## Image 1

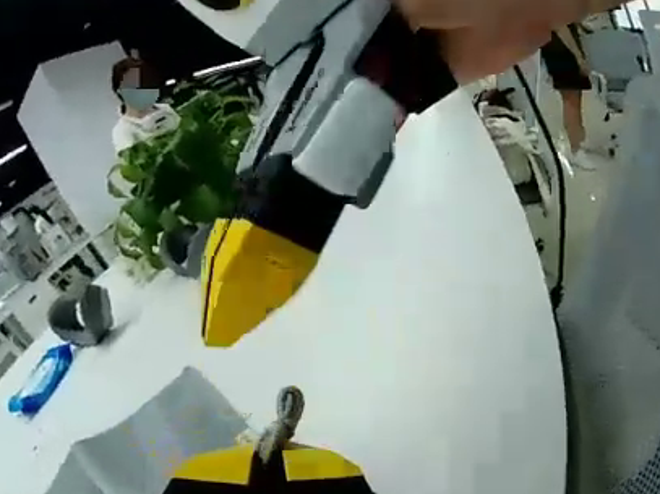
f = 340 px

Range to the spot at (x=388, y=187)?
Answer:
Roughly 0.61 metres.
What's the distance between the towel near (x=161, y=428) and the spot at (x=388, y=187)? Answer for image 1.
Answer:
That's roughly 0.52 metres.
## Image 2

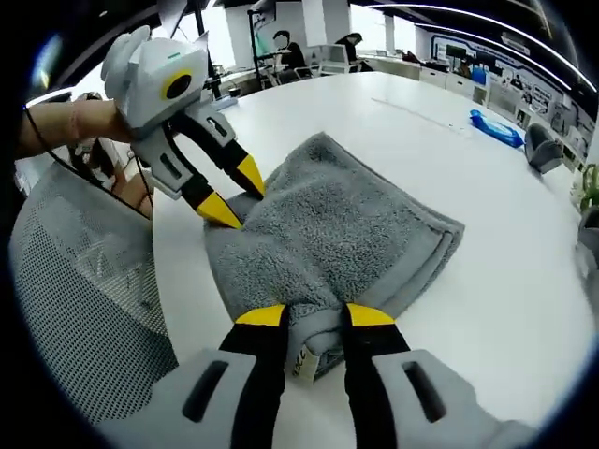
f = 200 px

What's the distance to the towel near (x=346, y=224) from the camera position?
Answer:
The camera is 0.14 metres from the towel near (x=346, y=224).
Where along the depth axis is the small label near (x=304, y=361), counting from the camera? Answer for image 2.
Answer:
That's 0.09 metres.
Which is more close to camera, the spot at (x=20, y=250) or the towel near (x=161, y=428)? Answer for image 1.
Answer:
Looks like the towel near (x=161, y=428).
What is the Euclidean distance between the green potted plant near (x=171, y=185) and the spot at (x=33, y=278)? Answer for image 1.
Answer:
Approximately 2.98 metres.
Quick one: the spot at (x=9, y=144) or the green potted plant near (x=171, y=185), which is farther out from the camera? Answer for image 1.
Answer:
That's the spot at (x=9, y=144).
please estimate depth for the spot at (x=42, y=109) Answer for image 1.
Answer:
That's 2.40 metres.
